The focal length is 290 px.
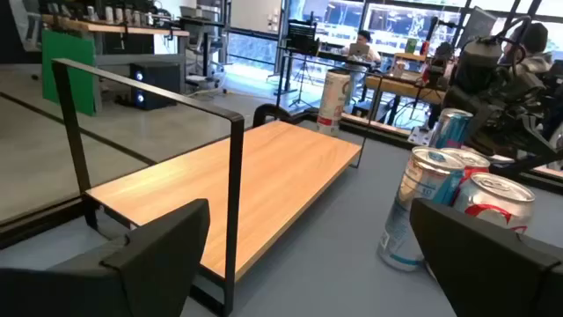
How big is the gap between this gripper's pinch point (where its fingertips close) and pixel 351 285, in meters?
0.224

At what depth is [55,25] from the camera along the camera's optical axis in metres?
2.478

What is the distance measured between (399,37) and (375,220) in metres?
3.284

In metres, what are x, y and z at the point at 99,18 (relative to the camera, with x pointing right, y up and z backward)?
(-1.638, 1.261, -2.500)

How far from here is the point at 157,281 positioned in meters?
0.071

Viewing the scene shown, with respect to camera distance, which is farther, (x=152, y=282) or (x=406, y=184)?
(x=406, y=184)

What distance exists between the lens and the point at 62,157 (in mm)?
2093

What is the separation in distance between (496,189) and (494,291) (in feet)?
0.888

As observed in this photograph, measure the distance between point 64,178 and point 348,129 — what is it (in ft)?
6.301

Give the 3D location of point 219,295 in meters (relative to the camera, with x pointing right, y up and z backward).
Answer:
(-0.062, -0.129, -0.271)

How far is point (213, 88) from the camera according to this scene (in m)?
3.484

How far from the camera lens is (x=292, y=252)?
0.332 metres

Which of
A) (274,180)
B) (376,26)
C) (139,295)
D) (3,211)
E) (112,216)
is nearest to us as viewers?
(139,295)

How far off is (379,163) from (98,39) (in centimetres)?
297.5

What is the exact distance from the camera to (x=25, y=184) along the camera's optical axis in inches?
68.43

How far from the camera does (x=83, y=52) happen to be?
8.040ft

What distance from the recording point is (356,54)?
10.039ft

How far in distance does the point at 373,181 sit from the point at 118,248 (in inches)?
19.88

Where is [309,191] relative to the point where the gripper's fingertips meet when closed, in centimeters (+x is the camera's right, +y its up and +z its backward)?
(2.3, -2.1, -26.7)

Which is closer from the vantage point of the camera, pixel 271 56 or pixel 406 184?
pixel 406 184

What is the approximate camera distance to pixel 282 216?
0.316 metres

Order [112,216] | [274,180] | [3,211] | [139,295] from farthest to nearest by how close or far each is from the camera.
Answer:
[3,211], [274,180], [112,216], [139,295]

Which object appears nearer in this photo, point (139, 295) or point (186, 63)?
point (139, 295)

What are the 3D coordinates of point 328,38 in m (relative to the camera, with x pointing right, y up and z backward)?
(0.524, 1.444, -3.343)

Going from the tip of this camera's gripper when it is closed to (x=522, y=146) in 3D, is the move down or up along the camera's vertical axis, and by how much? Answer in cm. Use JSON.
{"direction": "up", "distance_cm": 4.3}

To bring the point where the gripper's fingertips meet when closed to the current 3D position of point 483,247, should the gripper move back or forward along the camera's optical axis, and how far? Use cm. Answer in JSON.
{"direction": "back", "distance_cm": 3.8}

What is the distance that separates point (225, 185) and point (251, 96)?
331.6 cm
